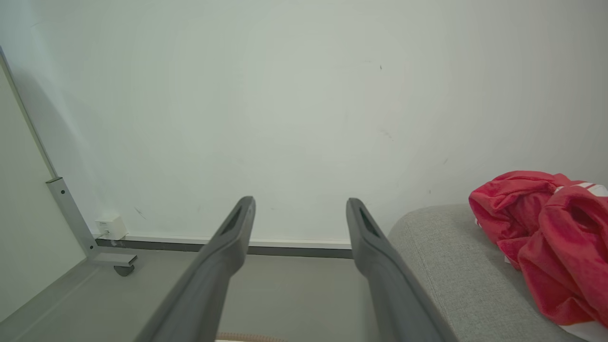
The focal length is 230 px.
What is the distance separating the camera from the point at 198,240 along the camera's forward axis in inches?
34.90

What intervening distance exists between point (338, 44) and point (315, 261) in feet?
2.173

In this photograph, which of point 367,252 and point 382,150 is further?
point 382,150

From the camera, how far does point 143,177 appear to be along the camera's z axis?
32.17 inches

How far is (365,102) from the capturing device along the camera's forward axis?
0.592 metres

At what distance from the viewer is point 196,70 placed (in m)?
0.631

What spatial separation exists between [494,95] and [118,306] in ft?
3.997

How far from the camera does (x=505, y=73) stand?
0.510 metres

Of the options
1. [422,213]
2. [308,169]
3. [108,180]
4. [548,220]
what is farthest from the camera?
[108,180]

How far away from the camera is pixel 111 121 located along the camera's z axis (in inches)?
29.32

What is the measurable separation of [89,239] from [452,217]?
43.43 inches

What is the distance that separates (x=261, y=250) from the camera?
2.815 ft

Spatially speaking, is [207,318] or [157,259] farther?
[157,259]

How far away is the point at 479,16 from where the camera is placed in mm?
475

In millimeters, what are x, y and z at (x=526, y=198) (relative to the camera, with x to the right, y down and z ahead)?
(280, 10, 273)

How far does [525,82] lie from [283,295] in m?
0.839

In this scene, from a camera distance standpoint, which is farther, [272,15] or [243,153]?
[243,153]

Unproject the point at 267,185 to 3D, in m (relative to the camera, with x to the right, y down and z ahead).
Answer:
(-0.110, -0.014, 0.746)

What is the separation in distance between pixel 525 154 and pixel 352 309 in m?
0.620

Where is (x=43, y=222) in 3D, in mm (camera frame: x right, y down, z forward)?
(-798, 100, 681)

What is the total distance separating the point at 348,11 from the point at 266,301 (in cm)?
79.4

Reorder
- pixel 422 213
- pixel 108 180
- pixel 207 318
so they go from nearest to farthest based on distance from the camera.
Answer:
pixel 207 318
pixel 422 213
pixel 108 180

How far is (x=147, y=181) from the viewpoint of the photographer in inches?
32.23
